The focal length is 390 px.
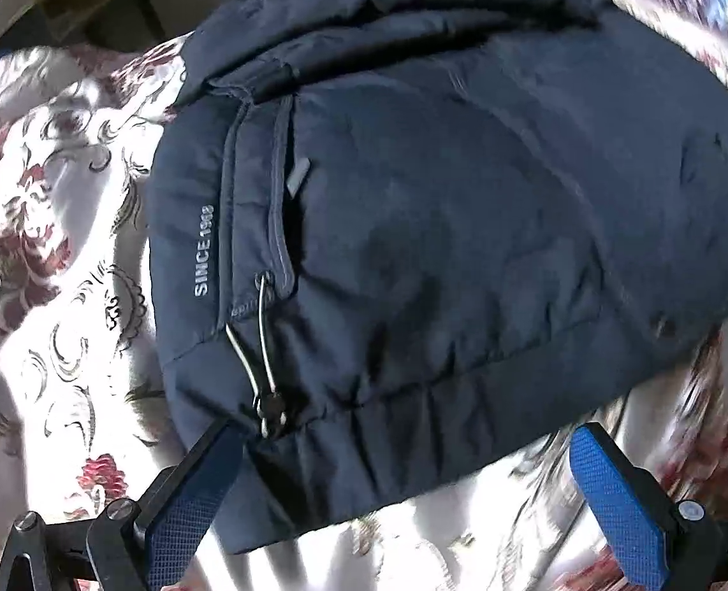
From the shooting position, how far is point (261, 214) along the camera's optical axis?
0.169 meters

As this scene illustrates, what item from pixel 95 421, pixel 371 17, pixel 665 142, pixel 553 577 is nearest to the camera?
pixel 553 577

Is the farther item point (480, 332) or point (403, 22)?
point (403, 22)

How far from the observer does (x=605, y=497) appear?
72mm

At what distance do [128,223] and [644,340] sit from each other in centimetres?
29.6

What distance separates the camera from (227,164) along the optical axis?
0.198m

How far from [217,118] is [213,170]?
0.067 metres

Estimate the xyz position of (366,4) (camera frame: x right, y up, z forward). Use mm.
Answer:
(-4, 233, 248)

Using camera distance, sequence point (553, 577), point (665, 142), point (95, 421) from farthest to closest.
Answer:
point (665, 142), point (95, 421), point (553, 577)

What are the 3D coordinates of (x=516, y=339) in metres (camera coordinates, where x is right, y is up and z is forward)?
(0.062, -0.018, 0.150)

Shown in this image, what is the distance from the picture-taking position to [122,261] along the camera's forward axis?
0.202 meters

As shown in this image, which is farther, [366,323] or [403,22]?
[403,22]

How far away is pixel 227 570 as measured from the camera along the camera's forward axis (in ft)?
0.439

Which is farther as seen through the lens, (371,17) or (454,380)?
(371,17)

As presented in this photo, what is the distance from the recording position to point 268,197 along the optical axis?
173mm

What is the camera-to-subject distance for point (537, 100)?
0.714 feet

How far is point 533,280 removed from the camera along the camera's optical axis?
15.5 cm

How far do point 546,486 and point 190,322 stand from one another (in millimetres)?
167

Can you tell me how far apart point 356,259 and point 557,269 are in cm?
8.8

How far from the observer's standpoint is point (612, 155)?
18.8 cm

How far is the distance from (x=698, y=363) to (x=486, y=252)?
122 millimetres

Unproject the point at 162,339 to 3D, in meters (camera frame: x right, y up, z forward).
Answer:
(-0.091, -0.019, 0.158)

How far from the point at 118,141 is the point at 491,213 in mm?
295
